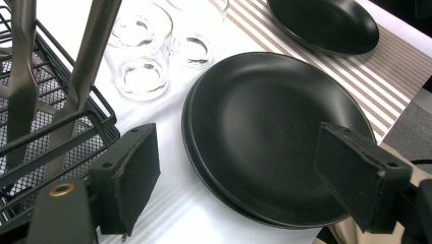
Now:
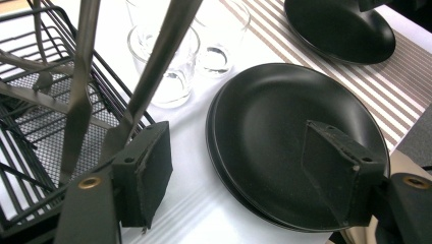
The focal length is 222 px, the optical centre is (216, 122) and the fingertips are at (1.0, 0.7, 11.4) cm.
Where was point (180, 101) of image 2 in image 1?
[156, 92]
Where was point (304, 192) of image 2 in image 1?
[289, 186]
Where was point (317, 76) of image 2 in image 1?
[301, 66]
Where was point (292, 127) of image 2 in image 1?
[276, 118]
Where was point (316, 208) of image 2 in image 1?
[304, 203]
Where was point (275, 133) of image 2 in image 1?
[258, 125]
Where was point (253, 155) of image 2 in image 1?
[234, 147]
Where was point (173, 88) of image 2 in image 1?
[149, 80]
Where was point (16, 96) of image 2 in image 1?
out of view
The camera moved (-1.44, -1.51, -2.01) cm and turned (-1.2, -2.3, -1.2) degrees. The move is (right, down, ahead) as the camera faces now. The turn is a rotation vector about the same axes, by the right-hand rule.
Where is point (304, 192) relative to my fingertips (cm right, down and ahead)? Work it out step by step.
In image 1: (289, 186)
Lens distortion: small
Corrected for the turn = (289, 186) rotated by (1.2, 2.3, 1.2) degrees = (297, 183)
Parallax in y = 183 - 192 = -9 px, too small to triangulate
Estimated depth ≈ 24.0 cm
Right of the camera ≈ 9.6 cm
Down from the camera ≈ 7.7 cm
From the fingertips = (right, down, depth) - fingertips = (9.6, 7.7, 24.0) - (1.0, 0.7, 11.4) = (8.6, 7.0, 12.6) cm
If I closed now, would that point be between the fingertips? no
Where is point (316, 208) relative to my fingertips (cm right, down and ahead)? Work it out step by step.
In image 1: (304, 203)
Lens distortion: small
Corrected for the turn = (304, 203) rotated by (1.2, 2.3, 1.2) degrees = (312, 201)
Parallax in y = 201 - 208 = -7 px, too small to triangulate
Estimated depth ≈ 22.8 cm
Right of the camera ≈ 10.4 cm
Down from the camera ≈ 9.0 cm
From the fingertips = (right, down, depth) - fingertips = (10.4, 9.0, 22.8) - (1.0, 0.7, 11.4) = (9.4, 8.3, 11.4) cm
If I closed now, would that point be between the fingertips? no
